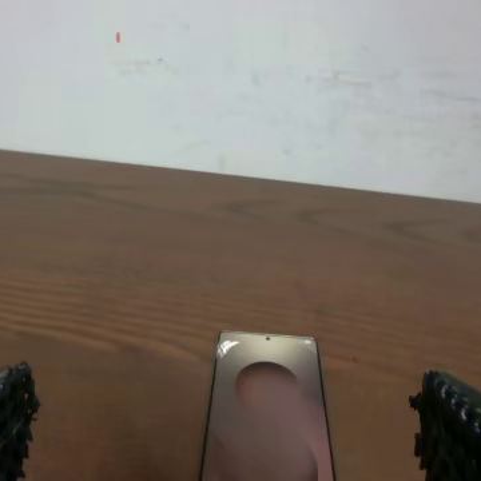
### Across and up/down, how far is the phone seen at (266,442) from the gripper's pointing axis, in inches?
0.8 inches to the right, then 6.2 inches down

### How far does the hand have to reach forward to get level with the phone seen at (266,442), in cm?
roughly 11.5 centimetres

